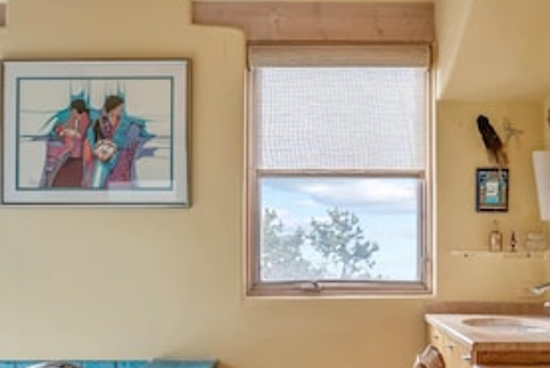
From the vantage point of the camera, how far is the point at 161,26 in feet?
9.66

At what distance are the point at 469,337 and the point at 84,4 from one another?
2343 mm

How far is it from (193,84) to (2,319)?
4.70ft

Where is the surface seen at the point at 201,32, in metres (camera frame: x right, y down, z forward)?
(-0.33, -0.70, 2.92)

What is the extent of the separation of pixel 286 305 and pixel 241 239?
0.38 meters

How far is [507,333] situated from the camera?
202cm

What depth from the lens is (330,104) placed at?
2879 mm

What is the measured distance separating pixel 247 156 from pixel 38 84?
1.02 meters

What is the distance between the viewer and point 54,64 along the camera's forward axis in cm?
294

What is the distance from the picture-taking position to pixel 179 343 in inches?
108

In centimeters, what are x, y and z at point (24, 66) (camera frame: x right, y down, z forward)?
(-115, -53, 295)

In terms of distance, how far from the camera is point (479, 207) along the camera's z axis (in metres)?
2.66

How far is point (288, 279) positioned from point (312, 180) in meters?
0.50

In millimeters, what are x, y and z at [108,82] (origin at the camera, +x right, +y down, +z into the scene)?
(-765, -456, 2908)

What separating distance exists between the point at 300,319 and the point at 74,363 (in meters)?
1.07

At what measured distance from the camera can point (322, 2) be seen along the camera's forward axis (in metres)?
2.89

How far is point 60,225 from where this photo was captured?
9.42ft

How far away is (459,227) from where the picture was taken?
2666mm
